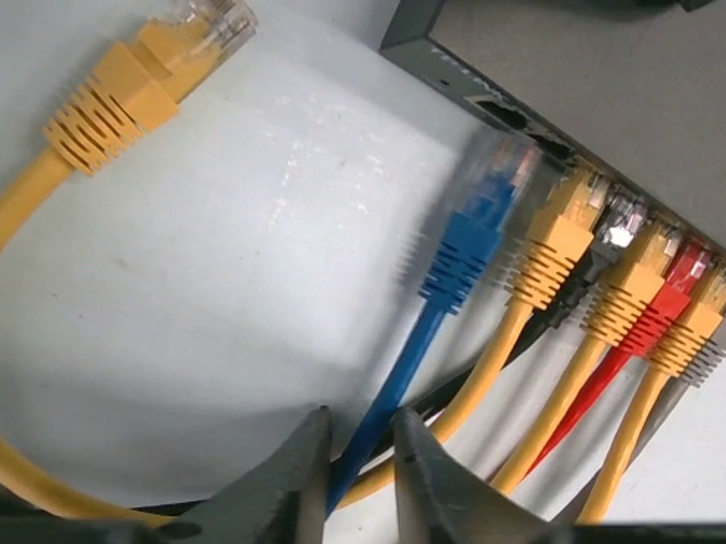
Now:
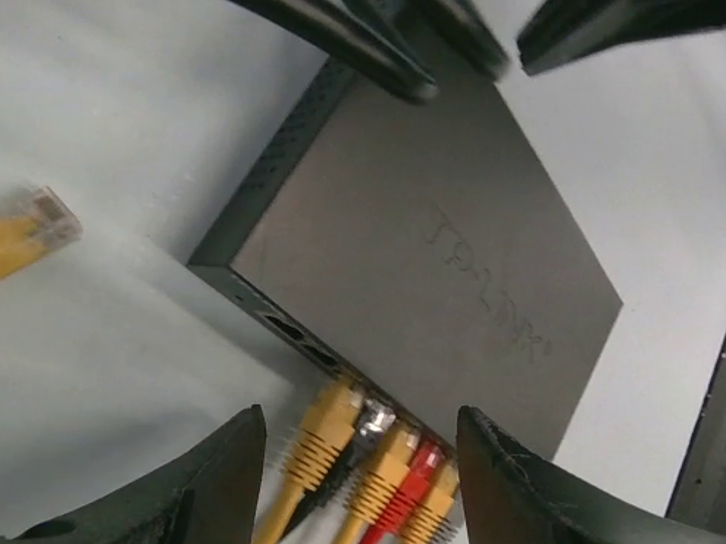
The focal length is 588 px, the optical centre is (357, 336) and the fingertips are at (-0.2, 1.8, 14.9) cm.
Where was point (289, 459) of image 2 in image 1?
[516, 276]
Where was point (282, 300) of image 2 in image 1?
[500, 75]
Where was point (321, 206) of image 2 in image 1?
out of view
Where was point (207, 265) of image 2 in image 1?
[403, 42]
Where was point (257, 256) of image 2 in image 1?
[461, 16]
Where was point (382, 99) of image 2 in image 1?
out of view
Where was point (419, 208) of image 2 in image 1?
out of view
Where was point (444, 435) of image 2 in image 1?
[715, 237]
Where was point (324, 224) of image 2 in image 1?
out of view
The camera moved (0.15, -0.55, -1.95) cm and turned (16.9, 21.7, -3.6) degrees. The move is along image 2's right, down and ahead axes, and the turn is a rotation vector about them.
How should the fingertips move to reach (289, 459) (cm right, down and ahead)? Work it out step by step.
Match in image 1: (516, 276)
Lens distortion: small
With the camera's turn undone = (516, 276) rotated by (-16.9, -21.7, 3.6) degrees = (286, 455)
Shift in y = 455 - 459 = -4 px, too small to triangulate
Depth by eye ≈ 16.7 cm
Right of the camera = (x - centre x) × depth / focal length = (289 - 357) × 16.7 / 588 = -1.9 cm
Down from the camera = (y - centre y) × depth / focal length = (459 - 336) × 16.7 / 588 = 3.5 cm
Offset = (right, down, depth) - fingertips = (-1.9, 3.5, 16.7) - (-0.2, 1.8, 14.9) = (-1.7, 1.7, 1.8) cm
Is that point where the fingertips would close? no
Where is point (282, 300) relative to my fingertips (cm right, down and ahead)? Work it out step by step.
Match in image 1: (500, 75)
Lens distortion: small
With the camera's turn undone = (500, 75) rotated by (-16.9, -21.7, 3.6) degrees = (280, 270)
Shift in y = 270 - 300 = -30 px
Pixels from centre = 270 - 336 = -66 px
Depth = (focal length × move down - pixels from centre × move ahead) / shift = (588 × (-0.55) - (-66) × (-1.95)) / (-30) = (-323.4 - 128.7) / (-30) = -452.1 / (-30) = 15.1 cm
Right of the camera = (x - centre x) × depth / focal length = (282 - 357) × 15.1 / 588 = -1.9 cm
Down from the camera = (y - centre y) × depth / focal length = (300 - 336) × 15.1 / 588 = -0.9 cm
Offset = (right, down, depth) - fingertips = (-1.9, -0.9, 15.1) - (-0.2, 1.8, 14.9) = (-1.7, -2.7, 0.2) cm
Is that point where the fingertips would close? no
